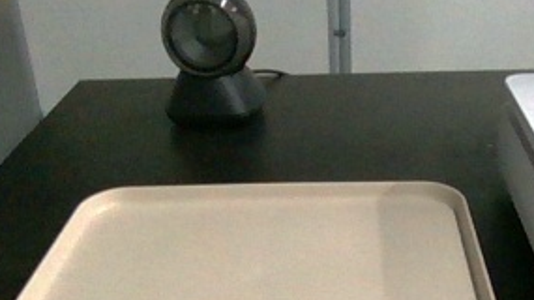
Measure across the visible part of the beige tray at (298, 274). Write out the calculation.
Real size ≈ 30.0 cm
Endpoints: (30, 278), (485, 272)
Apparent size = √((485 − 30)² + (278 − 272)²) = 455 px
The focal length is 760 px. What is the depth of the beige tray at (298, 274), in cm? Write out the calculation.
Distance from the camera = focal length × real size / apparent size = 760 × 30.0 / 455 = 50.1 cm
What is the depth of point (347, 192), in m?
0.607
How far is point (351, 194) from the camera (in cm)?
60.7
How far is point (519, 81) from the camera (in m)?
0.585
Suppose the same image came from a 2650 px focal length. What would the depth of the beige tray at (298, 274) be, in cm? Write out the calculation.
Distance from the camera = focal length × real size / apparent size = 2650 × 30.0 / 455 = 174.7 cm
